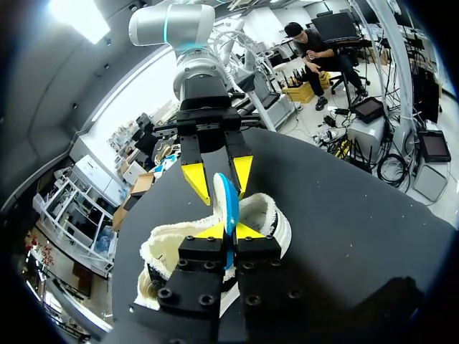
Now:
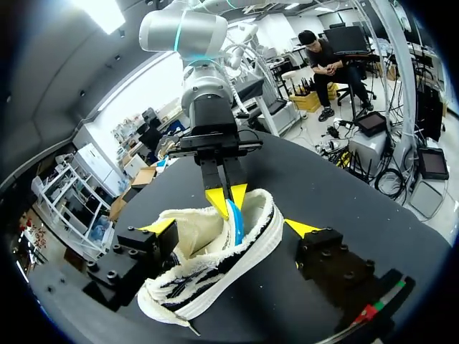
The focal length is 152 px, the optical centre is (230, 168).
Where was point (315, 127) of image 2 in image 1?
[311, 118]
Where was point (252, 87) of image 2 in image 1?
[244, 82]
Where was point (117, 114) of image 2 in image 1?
[111, 122]
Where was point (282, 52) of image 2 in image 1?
[271, 46]
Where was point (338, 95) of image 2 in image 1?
[332, 84]
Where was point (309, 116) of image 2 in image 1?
[304, 107]
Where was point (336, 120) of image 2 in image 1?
[332, 109]
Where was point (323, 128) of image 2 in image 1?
[319, 118]
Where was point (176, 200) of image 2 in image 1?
[173, 208]
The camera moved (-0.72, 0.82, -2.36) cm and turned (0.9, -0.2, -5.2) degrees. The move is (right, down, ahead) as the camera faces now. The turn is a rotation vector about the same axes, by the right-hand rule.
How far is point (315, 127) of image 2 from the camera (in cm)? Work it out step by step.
Match in image 1: (311, 118)
Lens distortion: too large to triangulate
Depth ≈ 151.1 cm
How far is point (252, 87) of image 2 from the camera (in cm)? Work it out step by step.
Match in image 1: (244, 82)
Lens distortion: too large to triangulate
Depth ≈ 117.2 cm
